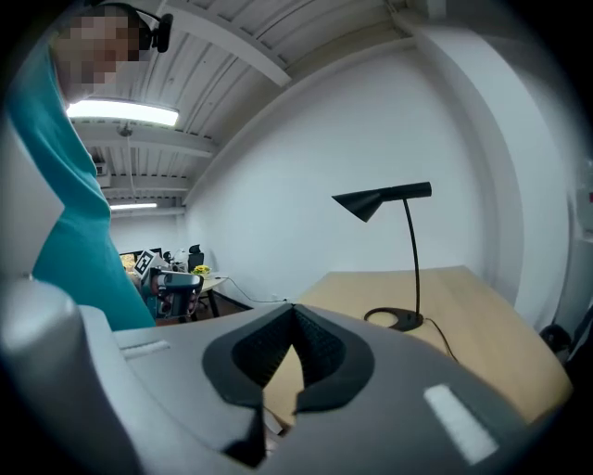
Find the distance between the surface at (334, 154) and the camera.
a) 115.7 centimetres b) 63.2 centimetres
a)

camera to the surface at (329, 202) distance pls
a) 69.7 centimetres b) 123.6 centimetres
b)

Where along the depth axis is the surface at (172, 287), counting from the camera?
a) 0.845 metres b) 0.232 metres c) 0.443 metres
b)

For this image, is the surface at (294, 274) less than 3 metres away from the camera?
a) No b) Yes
b)

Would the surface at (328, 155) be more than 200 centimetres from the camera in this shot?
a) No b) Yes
a)

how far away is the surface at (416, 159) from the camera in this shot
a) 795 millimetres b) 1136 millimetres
a)

